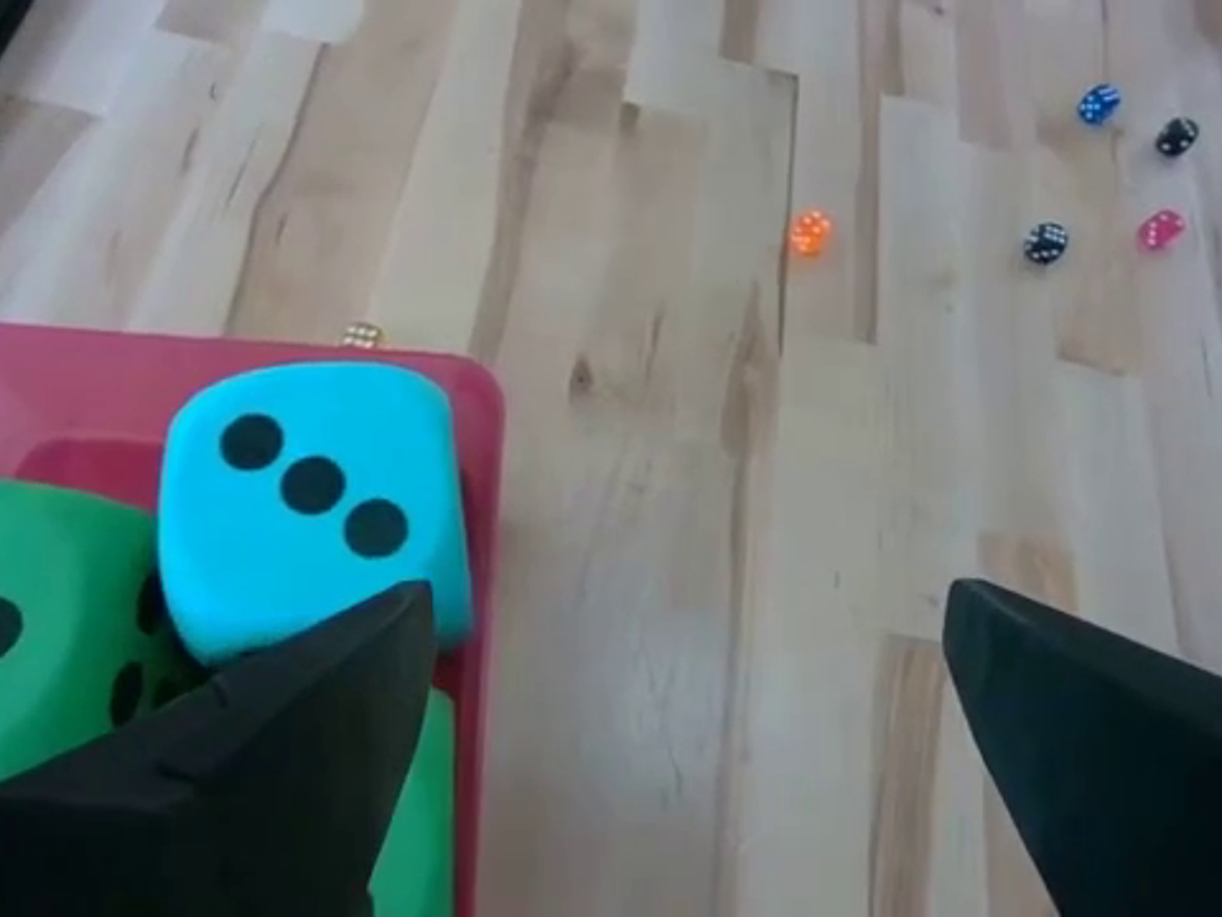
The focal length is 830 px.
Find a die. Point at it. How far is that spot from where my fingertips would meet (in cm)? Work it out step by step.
Where the fingertips would meet: at (699, 610), depth: about 11.0 cm
Die: at (306, 487), depth: about 22.4 cm
Forward = object depth - fingertip depth = 22.4 - 11.0 = 11.4 cm
Right of the fingertips: about -9.6 cm
Down from the fingertips: about -1.3 cm
Total distance = sqrt(forward^2 + right^2 + down^2) = sqrt(11.4^2 + (-9.6)^2 + (-1.3)^2) = 15.0 cm
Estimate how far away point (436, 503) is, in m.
0.23
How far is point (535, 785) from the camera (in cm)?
28.1
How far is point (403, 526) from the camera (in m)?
0.22
